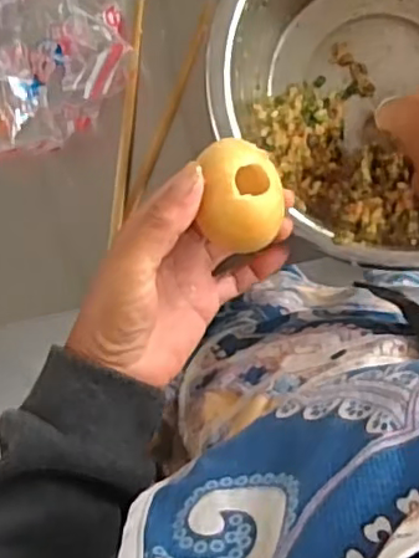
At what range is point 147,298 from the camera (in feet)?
1.20

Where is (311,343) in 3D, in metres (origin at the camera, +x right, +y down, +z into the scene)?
(0.056, 0.035, 0.395)

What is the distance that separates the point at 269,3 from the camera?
0.45 m

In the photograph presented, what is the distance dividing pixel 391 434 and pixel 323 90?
351mm

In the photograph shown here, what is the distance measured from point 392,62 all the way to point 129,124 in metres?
0.20

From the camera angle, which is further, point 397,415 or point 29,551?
point 29,551

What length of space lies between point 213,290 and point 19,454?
155 mm

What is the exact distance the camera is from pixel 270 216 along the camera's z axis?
1.198 feet

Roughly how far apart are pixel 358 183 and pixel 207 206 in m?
0.18

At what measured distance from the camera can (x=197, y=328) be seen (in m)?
0.42

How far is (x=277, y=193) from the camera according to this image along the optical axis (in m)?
0.37

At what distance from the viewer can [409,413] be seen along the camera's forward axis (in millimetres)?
212

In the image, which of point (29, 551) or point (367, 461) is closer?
point (367, 461)

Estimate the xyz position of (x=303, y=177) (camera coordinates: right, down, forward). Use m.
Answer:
(0.067, -0.074, 0.499)

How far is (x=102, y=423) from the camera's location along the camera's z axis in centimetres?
37.4

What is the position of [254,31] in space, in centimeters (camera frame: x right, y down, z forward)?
(2.9, -16.4, 45.5)

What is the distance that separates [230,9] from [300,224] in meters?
0.14

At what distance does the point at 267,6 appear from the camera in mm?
456

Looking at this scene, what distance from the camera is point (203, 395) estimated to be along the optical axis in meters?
0.42

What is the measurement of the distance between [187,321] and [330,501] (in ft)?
0.77
